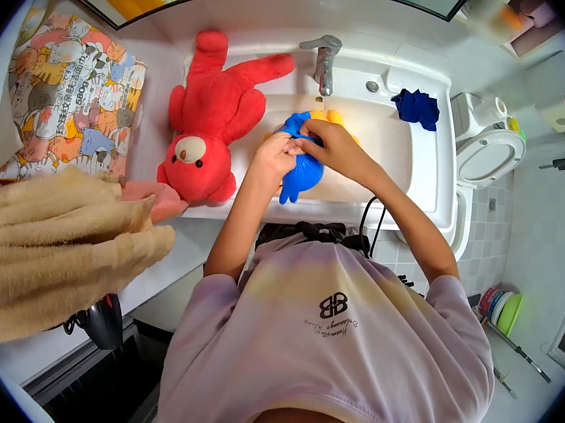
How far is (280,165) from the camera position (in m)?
0.301

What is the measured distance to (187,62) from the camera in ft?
1.571

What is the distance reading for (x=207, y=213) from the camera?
0.534m

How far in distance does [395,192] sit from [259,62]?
1.442ft

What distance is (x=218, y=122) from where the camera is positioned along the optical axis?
0.457 m

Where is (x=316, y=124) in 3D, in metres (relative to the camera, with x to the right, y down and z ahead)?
(0.047, -0.119, 0.279)

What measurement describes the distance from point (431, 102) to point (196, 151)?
2.159 ft

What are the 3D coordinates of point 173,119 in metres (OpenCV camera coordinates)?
(-0.278, -0.234, 0.468)

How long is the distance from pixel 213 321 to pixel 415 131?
636 millimetres

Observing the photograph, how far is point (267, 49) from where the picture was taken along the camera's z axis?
449 millimetres

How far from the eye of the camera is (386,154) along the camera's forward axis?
566 millimetres

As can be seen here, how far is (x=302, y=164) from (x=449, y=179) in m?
0.455

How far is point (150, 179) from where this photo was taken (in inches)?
17.95

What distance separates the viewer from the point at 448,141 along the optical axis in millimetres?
458

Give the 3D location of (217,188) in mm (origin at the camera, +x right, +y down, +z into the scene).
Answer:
(-153, -55, 493)

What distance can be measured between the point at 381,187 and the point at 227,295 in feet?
0.802

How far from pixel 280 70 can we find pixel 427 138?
443 millimetres

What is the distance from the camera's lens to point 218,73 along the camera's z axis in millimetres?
423

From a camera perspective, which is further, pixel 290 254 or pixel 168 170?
pixel 168 170
